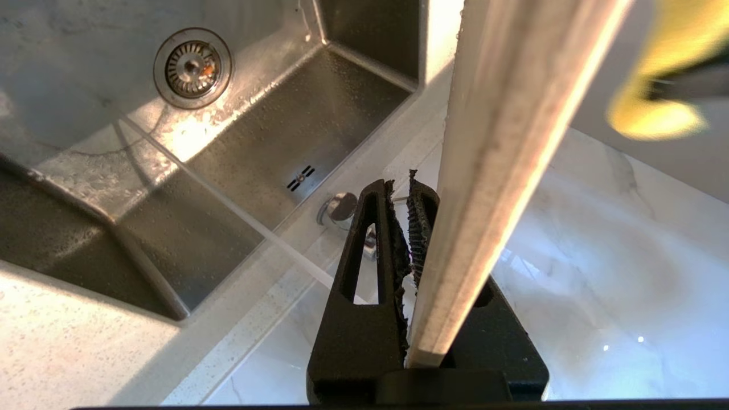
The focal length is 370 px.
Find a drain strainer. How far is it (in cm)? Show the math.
Location: (193, 69)
Edges: (192, 28), (192, 109)
Size in pixels = 109 - 28 = 81 px
Real size ~ 11.2 cm
Distance = focal length * real size / size in pixels = 370 * 11.2 / 81 = 51.2 cm
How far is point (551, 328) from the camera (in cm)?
52.3
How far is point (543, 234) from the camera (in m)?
0.590
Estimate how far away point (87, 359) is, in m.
0.356
